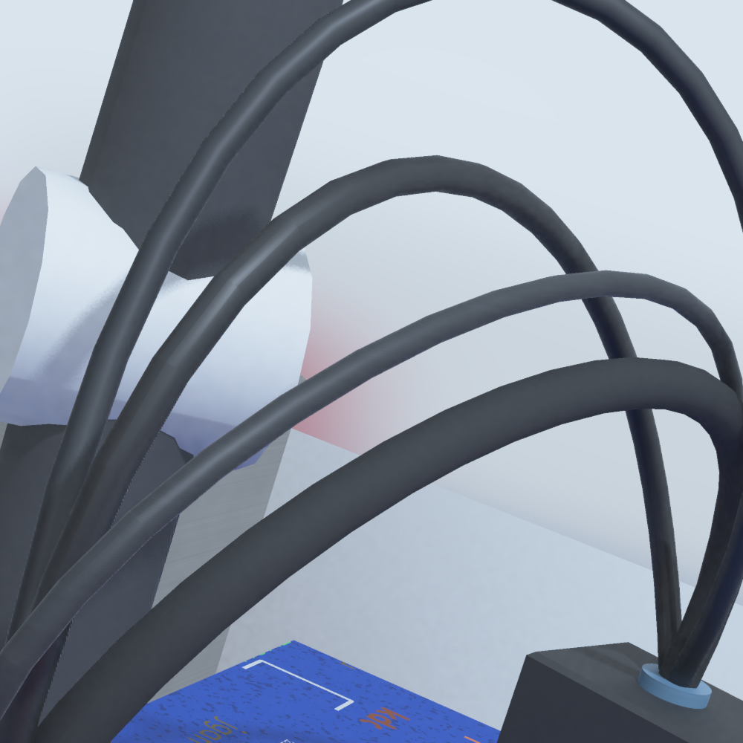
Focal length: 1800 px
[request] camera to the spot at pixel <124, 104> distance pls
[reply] 497 mm
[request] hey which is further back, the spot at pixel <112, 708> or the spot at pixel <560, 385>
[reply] the spot at pixel <560, 385>
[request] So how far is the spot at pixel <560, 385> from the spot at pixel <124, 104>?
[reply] 150 mm
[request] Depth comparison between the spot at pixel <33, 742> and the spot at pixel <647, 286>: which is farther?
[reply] the spot at pixel <647, 286>
